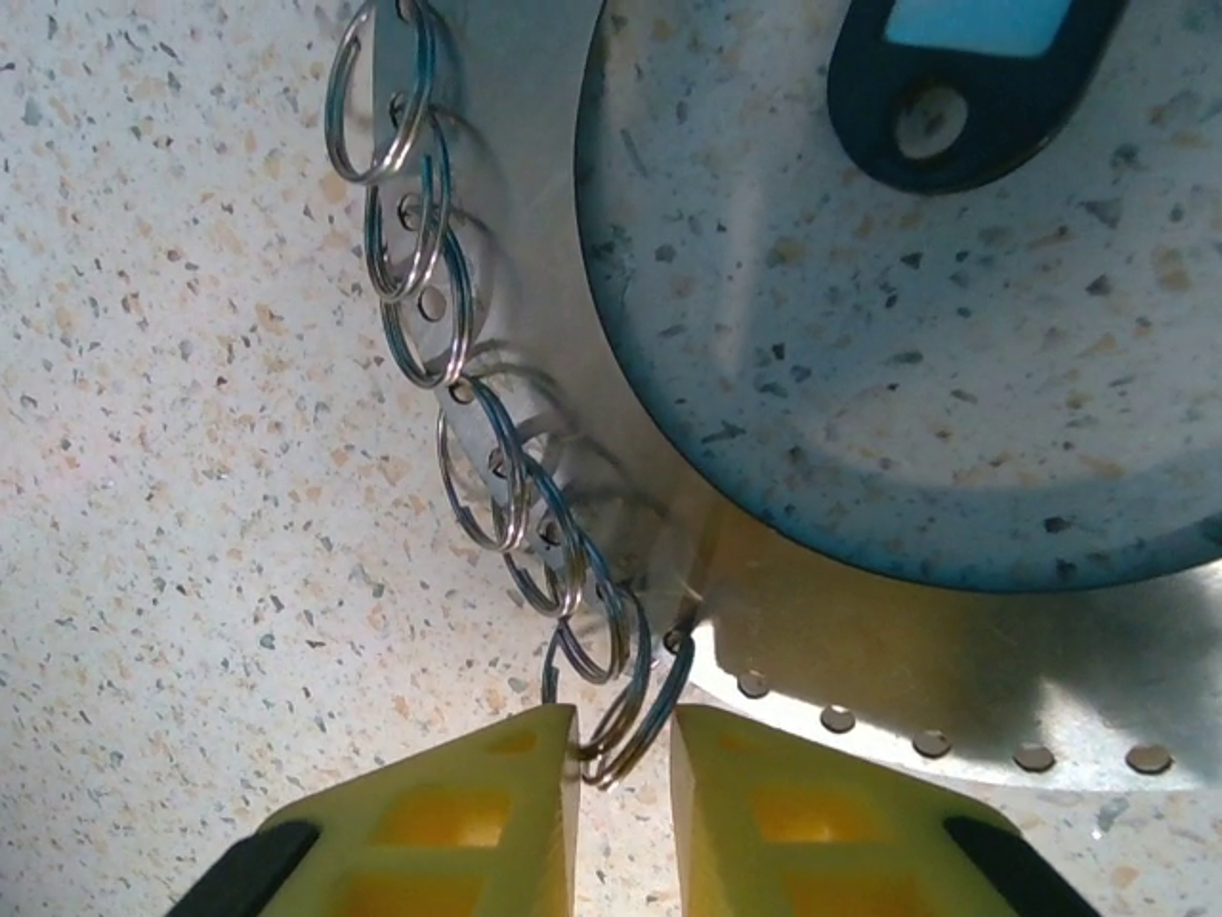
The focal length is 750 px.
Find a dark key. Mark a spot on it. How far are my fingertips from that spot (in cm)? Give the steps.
Where the fingertips would meet: at (625, 744), depth: about 9.3 cm
Dark key: at (965, 77), depth: about 6.5 cm
Ahead = object depth - fingertip depth = 6.5 - 9.3 = -2.8 cm
Right of the fingertips: about 2.9 cm
Down from the fingertips: about -6.9 cm
Distance = sqrt(ahead^2 + right^2 + down^2) = sqrt((-2.8)^2 + 2.9^2 + (-6.9)^2) = 8.0 cm
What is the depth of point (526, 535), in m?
0.107
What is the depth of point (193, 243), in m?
0.114
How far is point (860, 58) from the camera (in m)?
0.069
